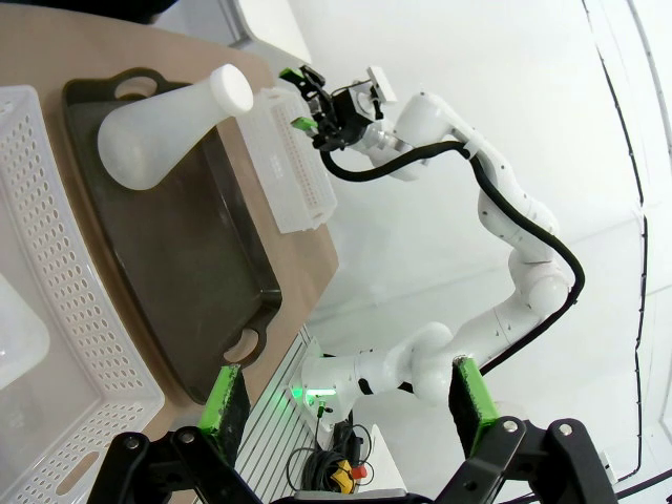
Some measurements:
**Question:** Need depth of the surface at [394, 57] from the camera. Report lengths in meters.
**Answer:** 1.39 metres

**Question:** How much further from the camera does the surface at [348, 17] appear to be than the surface at [216, 259], in meters?
**Answer:** 0.83 metres

**Question:** From this vantage point, how far off is the surface at [587, 87], in meters?
**Answer:** 1.22 metres

**Question:** Find the depth of the surface at [446, 299]. Report lengths in meters.
**Answer:** 1.89 metres

**Question:** camera to the surface at [299, 204] distance pls
Report lengths in meters.
**Answer:** 0.72 metres

**Question:** how far away is the surface at [613, 44] from the camera in this shot
Report lengths in meters.
**Answer:** 1.11 metres

**Question:** How far is the surface at [394, 57] to the surface at [299, 204], in meters?
**Answer:** 1.03 metres

**Question:** Now find how far the surface at [587, 87] is from the surface at [613, 44]. Report lengths in meters.
**Answer:** 0.26 metres

